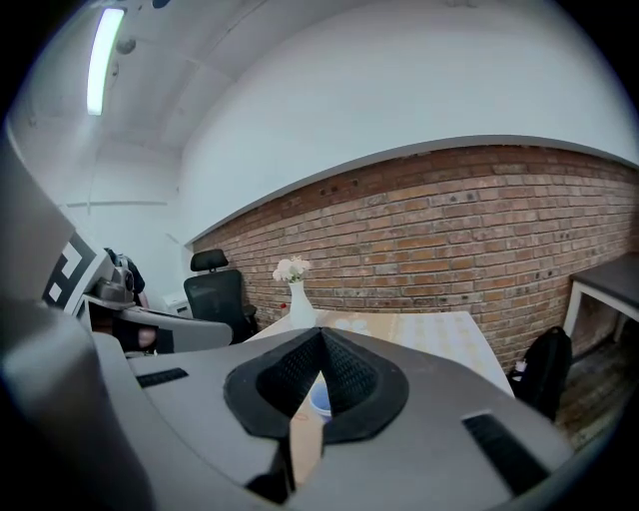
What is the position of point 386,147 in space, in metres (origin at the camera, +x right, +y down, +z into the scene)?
(0.273, -0.444, 0.520)

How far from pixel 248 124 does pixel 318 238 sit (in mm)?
1070

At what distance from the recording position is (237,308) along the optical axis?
45.51 inches

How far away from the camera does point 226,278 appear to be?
119.5cm

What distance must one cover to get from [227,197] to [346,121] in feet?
3.413

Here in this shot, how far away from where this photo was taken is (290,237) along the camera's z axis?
3.230ft

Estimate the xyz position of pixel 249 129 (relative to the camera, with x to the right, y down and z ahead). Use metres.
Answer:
(-0.546, -0.952, 0.889)

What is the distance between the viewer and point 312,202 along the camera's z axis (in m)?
0.877

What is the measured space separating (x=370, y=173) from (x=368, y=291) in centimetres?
62.3

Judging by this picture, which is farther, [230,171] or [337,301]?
[230,171]

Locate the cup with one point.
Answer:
[320,399]

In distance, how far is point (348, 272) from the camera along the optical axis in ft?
2.686

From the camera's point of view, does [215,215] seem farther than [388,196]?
Yes

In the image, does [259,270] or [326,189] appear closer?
[326,189]

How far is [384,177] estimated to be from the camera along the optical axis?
2.192ft

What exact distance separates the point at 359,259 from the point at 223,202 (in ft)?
3.902

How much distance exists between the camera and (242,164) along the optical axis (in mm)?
951

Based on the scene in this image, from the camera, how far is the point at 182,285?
1.801 metres
